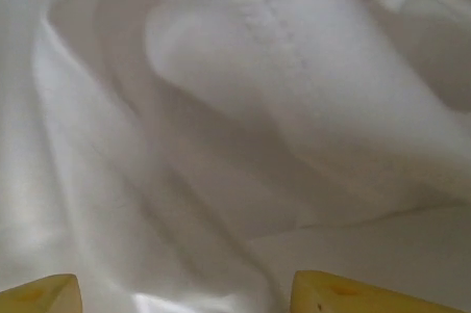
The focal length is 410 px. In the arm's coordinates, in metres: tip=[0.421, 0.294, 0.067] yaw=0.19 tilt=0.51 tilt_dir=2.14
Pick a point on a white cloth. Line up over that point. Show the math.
White cloth: pixel (172, 87)
Where the gripper would land: (209, 251)
Error right in the image ≈ -0.011 m
Error up in the image ≈ 0.054 m
Image right, in the arm's axes = (cos(yaw), sin(yaw)) = (cos(0.19), sin(0.19)) = (0.982, 0.189)
Image up, in the arm's axes = (-sin(yaw), cos(yaw)) = (-0.189, 0.982)
Move = error right × image right + error up × image up = -0.011 × (0.982, 0.189) + 0.054 × (-0.189, 0.982) = (-0.021, 0.051) m
Target = tip + move = (0.421, 0.294) + (-0.021, 0.051) = (0.400, 0.345) m
Distance to move = √((-0.021)² + 0.051²) = 0.055 m
Lined up before moving (within 0.02 m)? 0.055 ≥ 0.02, so no
